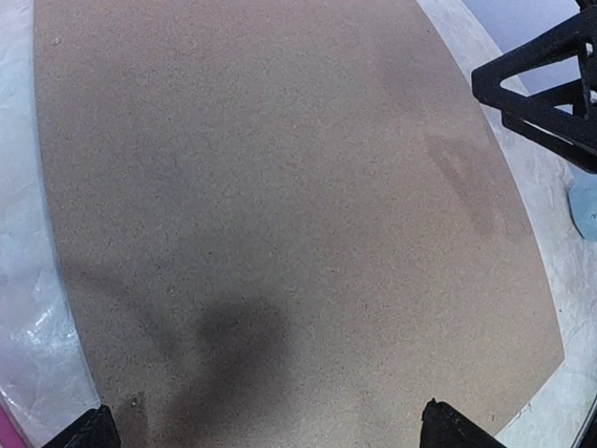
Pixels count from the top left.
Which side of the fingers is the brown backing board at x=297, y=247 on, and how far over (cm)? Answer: right by 1.5 centimetres
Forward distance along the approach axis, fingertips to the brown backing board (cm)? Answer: roughly 8.9 centimetres
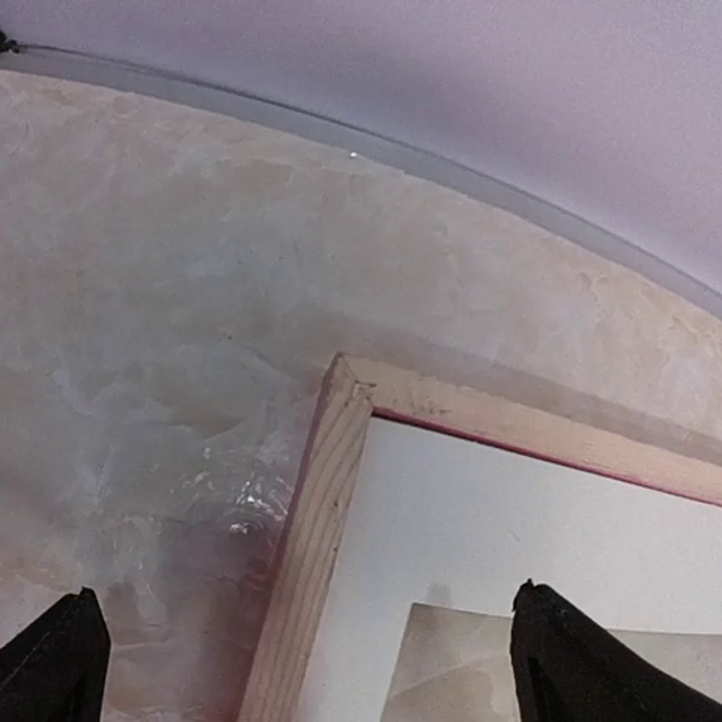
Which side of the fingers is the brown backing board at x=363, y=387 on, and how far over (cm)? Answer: right by 1.7 centimetres
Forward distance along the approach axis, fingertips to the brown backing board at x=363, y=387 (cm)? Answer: roughly 7.0 centimetres
